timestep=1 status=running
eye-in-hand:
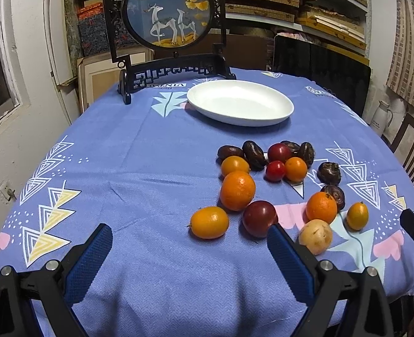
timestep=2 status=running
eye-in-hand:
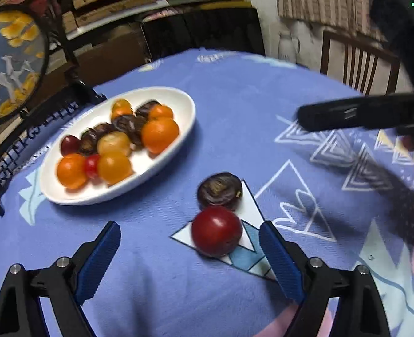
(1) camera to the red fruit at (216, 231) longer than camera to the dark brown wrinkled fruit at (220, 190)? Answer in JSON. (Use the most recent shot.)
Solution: {"value": false}
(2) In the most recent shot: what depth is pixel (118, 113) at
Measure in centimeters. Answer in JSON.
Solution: {"value_cm": 26.9}
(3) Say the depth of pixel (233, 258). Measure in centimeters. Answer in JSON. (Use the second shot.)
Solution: {"value_cm": 14.0}
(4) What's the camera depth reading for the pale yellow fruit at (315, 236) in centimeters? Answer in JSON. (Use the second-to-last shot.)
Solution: {"value_cm": 17.0}
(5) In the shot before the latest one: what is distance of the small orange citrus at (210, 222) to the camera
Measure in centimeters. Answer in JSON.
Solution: {"value_cm": 18.8}
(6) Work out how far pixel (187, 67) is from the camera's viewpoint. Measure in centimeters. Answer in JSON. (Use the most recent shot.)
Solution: {"value_cm": 47.5}
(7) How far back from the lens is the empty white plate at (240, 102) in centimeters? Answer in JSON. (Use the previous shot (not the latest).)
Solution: {"value_cm": 46.5}
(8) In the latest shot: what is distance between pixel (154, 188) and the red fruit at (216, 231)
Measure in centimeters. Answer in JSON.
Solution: {"value_cm": 10.1}
